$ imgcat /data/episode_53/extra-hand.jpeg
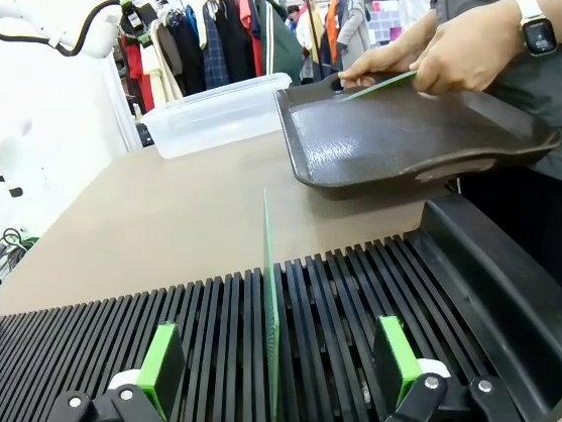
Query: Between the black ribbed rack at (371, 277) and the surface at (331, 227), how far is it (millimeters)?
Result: 108
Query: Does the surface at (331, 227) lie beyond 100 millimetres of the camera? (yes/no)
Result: Yes
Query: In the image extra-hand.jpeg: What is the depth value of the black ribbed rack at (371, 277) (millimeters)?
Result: 241
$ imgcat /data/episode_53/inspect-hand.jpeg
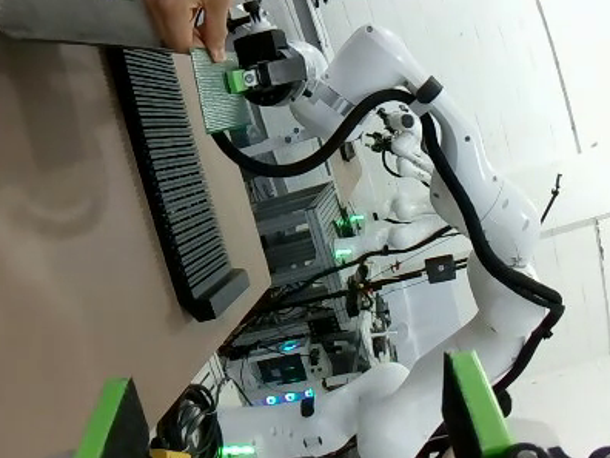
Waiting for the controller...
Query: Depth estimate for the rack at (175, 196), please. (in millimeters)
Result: 806
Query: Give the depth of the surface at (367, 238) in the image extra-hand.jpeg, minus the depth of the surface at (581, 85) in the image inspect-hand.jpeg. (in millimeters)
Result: -3488
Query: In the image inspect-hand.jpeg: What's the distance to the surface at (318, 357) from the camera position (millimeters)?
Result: 2955
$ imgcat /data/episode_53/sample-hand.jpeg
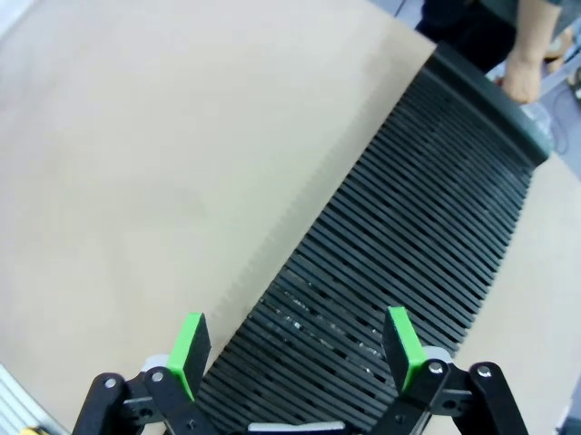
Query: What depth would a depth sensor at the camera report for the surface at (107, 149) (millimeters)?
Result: 280
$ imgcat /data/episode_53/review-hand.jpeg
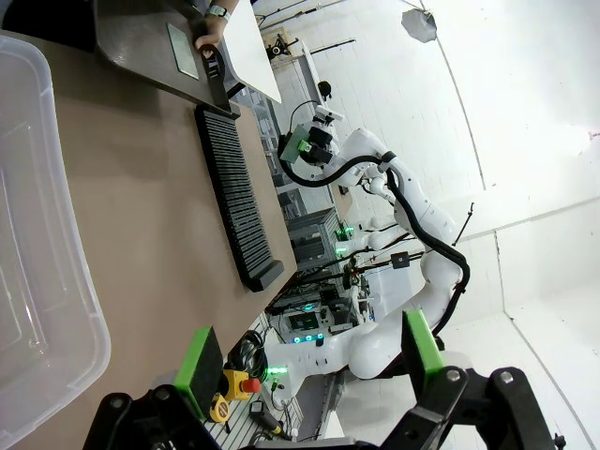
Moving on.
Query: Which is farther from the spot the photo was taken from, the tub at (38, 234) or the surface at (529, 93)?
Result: surface at (529, 93)
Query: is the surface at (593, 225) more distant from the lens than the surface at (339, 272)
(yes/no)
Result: Yes
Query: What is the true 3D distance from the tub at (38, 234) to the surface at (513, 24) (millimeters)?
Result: 4942
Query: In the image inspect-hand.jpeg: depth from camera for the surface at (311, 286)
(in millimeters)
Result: 2749
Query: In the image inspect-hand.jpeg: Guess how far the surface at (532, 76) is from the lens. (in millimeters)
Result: 3867
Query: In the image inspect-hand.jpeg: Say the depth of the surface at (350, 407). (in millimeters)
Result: 992
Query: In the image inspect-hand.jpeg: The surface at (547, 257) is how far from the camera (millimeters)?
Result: 4203
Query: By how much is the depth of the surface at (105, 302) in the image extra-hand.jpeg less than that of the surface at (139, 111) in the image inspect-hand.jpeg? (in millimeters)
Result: 472
